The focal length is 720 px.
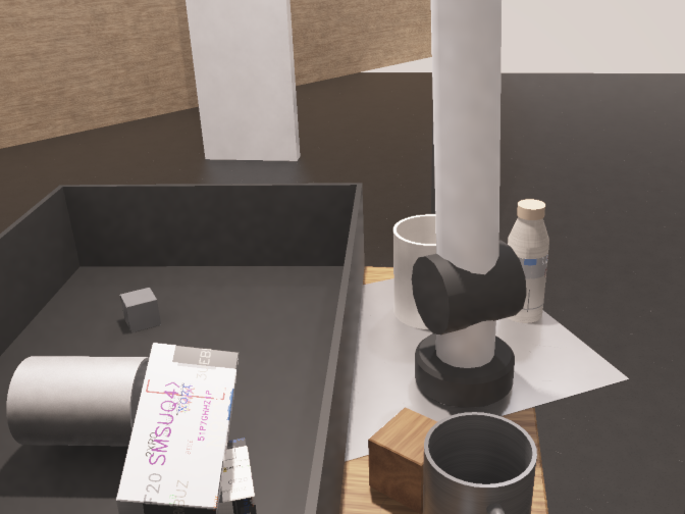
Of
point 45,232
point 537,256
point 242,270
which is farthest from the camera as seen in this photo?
point 242,270

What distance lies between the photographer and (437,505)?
0.497 metres

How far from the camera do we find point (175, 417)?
0.530 meters

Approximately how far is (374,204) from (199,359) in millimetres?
2317

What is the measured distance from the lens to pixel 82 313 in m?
0.892

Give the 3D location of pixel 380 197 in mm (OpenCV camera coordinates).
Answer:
(155, -241, 2917)

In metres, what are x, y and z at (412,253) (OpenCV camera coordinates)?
(0.077, -0.004, 0.796)

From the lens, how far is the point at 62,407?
60.3 cm

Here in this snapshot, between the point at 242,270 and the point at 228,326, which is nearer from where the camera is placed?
the point at 228,326

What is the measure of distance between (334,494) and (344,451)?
88 mm

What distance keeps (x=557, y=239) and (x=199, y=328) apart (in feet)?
6.204

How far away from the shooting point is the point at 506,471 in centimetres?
54.6

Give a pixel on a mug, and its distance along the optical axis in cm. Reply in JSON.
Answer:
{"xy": [75, 400], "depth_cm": 60.2}

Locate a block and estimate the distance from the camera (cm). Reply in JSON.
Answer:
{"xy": [400, 458], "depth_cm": 57.1}

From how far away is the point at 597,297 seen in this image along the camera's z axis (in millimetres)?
2121

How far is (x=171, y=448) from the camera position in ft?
1.693

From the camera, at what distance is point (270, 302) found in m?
0.899

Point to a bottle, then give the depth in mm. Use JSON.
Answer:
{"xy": [531, 256], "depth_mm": 797}

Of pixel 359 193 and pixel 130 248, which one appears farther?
pixel 130 248

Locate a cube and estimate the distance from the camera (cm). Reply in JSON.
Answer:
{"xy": [141, 309], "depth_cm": 84.0}

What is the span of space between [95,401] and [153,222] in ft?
1.346
